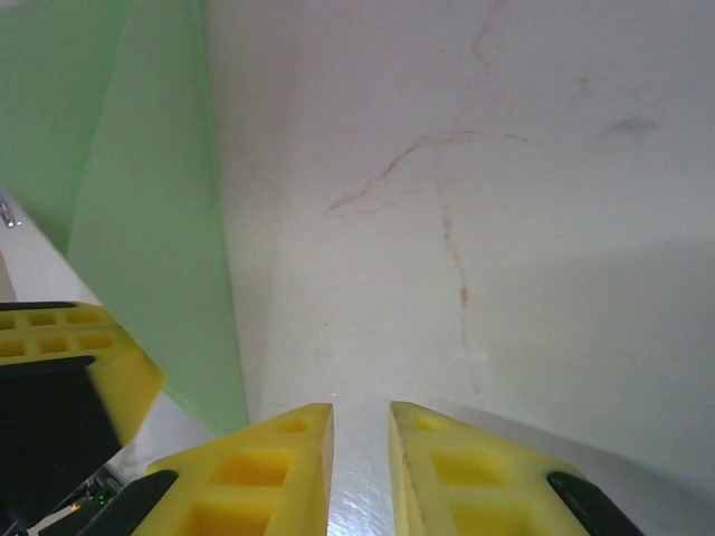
Input: Please report the distance between the lens and the spot at pixel 159,389.
Options: 32.9 centimeters | 23.0 centimeters | 16.1 centimeters
Output: 16.1 centimeters
Input: In this picture, how far from the camera is the spot at pixel 581,122?
Options: 7.4 centimeters | 3.4 centimeters
Output: 7.4 centimeters
Input: Of the spot at pixel 408,89 and the spot at pixel 268,442, which has the smaller depth?
Options: the spot at pixel 268,442 | the spot at pixel 408,89
Output: the spot at pixel 268,442
Input: Pick the farther one: the spot at pixel 628,413 or the spot at pixel 236,103.
Options: the spot at pixel 236,103 | the spot at pixel 628,413
Output: the spot at pixel 236,103
Input: Based on this photo, what's the distance between the spot at pixel 408,89 and the spot at pixel 646,84?
Options: 8.3 centimeters | 2.4 centimeters | 4.5 centimeters | 1.3 centimeters
Output: 4.5 centimeters
